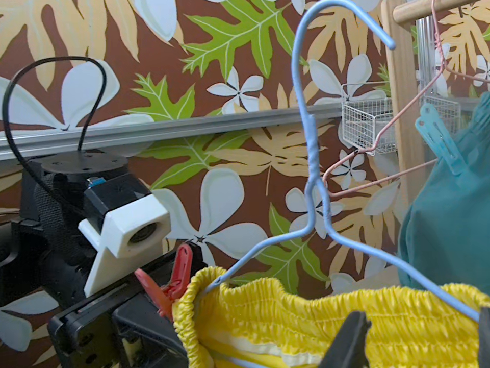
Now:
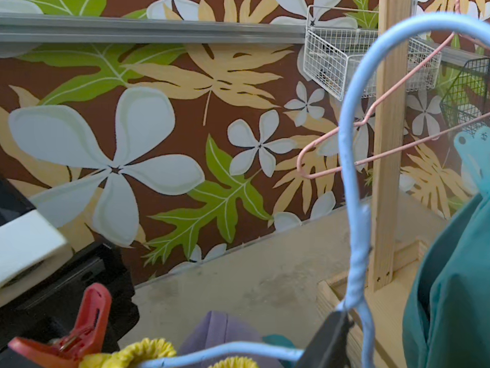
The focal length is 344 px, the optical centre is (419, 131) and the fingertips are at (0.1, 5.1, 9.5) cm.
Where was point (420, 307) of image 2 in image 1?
[402, 251]
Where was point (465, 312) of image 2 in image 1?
[432, 242]
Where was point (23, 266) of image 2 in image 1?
[146, 222]
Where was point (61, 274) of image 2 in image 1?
[166, 260]
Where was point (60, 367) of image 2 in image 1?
[162, 303]
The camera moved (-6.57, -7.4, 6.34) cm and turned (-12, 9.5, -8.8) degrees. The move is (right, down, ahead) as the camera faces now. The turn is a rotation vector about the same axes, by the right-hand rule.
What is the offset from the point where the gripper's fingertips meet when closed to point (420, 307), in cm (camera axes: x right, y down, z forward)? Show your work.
In image 1: (402, 251)
Lens distortion: small
Corrected for the turn = (402, 251) rotated by (12, -9.5, 8.8) degrees = (334, 169)
Disparity in y = 169 - 307 = -138 px
Pixels from centre = 169 - 131 = 38 px
Depth = (focal length * move down - pixels from centre * move ahead) / disparity = (344 * (-7.4) - 38 * 6.34) / (-138) = (-2545.6 - 240.92) / (-138) = -2786.52 / (-138) = 20.2 cm
Right of the camera ~ 0.1 cm
Down from the camera ~ 9.6 cm
From the fingertips = (right, down, depth) - fingertips = (0.1, 9.6, 20.2) - (0.1, 5.1, 9.5) = (0.0, 4.5, 10.7) cm
Would closing now pinch that exact spot? no
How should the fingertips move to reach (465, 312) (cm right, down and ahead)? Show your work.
In image 1: (432, 242)
Lens distortion: small
Corrected for the turn = (432, 242) rotated by (12, -9.5, 8.8) degrees = (364, 164)
Disparity in y = 164 - 312 = -148 px
Pixels from centre = 164 - 131 = 33 px
Depth = (focal length * move down - pixels from centre * move ahead) / disparity = (344 * (-7.4) - 33 * 6.34) / (-148) = (-2545.6 - 209.22) / (-148) = -2754.82 / (-148) = 18.6 cm
Right of the camera ~ 2.5 cm
Down from the camera ~ 9.1 cm
From the fingertips = (right, down, depth) - fingertips = (2.5, 9.1, 18.6) - (0.1, 5.1, 9.5) = (2.4, 4.0, 9.1) cm
Would closing now pinch that exact spot? no
